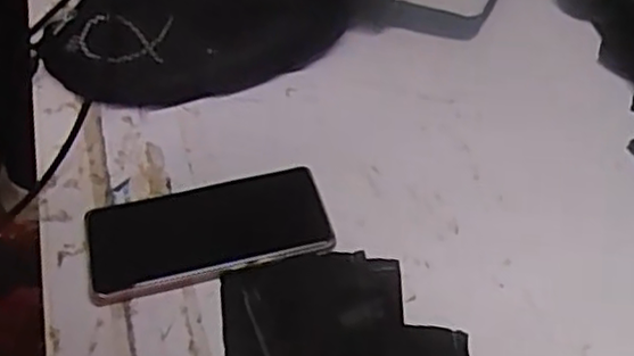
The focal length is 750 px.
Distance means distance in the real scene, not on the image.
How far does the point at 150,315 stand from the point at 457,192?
0.23 metres

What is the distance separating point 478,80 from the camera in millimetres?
633

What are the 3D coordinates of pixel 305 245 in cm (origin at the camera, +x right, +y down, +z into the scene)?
(-0.8, 4.5, 50.4)

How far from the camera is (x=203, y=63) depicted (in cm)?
60.7

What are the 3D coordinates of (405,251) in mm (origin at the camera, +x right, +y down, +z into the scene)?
(60, 50, 508)

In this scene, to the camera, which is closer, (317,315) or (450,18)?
(317,315)

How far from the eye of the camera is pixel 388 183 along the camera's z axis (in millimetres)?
548

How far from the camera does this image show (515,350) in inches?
18.12

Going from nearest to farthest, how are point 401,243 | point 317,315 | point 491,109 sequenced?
1. point 317,315
2. point 401,243
3. point 491,109

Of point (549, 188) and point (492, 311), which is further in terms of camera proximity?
point (549, 188)

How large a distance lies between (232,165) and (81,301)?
145 millimetres

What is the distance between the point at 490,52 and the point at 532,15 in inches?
2.72

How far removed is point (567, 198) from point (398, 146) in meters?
0.13

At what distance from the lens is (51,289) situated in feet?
1.63

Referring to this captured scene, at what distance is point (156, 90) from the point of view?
0.62 meters

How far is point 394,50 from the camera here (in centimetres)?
66.6

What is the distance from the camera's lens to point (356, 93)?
621 mm

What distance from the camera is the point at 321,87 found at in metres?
0.63

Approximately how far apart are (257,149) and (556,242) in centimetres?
22.7

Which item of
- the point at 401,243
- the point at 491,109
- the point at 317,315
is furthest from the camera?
the point at 491,109

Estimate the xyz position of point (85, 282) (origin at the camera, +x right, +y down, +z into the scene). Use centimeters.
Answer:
(-15.2, 6.9, 49.4)

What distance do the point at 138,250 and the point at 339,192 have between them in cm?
14.7

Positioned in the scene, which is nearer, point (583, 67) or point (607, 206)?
point (607, 206)
